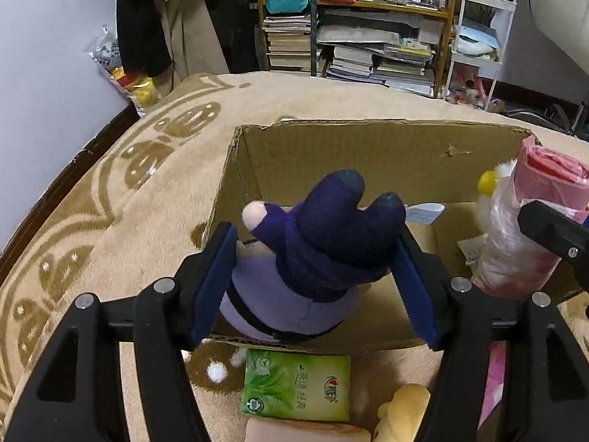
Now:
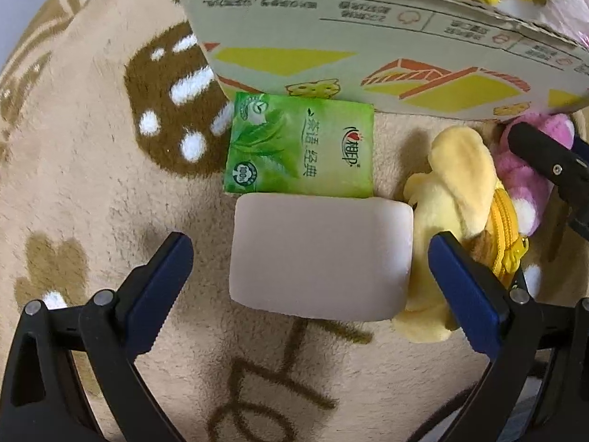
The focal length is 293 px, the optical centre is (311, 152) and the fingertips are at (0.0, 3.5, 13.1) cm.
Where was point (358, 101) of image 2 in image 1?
[338, 353]
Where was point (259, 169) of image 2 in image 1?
[265, 403]
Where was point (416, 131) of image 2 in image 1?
[386, 367]
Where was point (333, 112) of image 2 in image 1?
[318, 366]
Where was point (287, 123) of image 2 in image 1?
[285, 375]
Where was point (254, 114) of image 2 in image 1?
[261, 367]
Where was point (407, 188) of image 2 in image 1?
[373, 412]
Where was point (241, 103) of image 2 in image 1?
[251, 358]
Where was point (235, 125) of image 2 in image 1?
[248, 372]
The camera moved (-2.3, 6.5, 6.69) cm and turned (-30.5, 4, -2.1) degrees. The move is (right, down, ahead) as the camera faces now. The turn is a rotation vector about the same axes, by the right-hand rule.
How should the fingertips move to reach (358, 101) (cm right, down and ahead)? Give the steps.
Same point in image 1: (338, 353)
Lens distortion: too large to triangulate
Depth by eye ≈ 15.8 cm
Right of the camera = (x - centre x) × depth / focal length = (358 - 311) × 15.8 / 293 = 2.5 cm
Down from the camera = (y - centre y) × depth / focal length = (101 - 152) × 15.8 / 293 = -2.8 cm
Offset = (right, down, depth) - fingertips = (2.5, -2.8, 15.8) - (0.0, 3.5, 13.1) = (2.5, -6.3, 2.7) cm
Between the fingers? no
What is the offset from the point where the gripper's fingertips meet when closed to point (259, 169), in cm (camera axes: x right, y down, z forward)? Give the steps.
Same point in image 1: (265, 403)
Lens distortion: too large to triangulate
Depth by eye ≈ 13.6 cm
Right of the camera = (x - centre x) × depth / focal length = (259 - 311) × 13.6 / 293 = -2.4 cm
Down from the camera = (y - centre y) × depth / focal length = (169 - 152) × 13.6 / 293 = 0.8 cm
Offset = (right, down, depth) - fingertips = (-2.4, 0.8, 13.6) - (0.0, 3.5, 13.1) = (-2.4, -2.7, 0.5) cm
Between the fingers? no
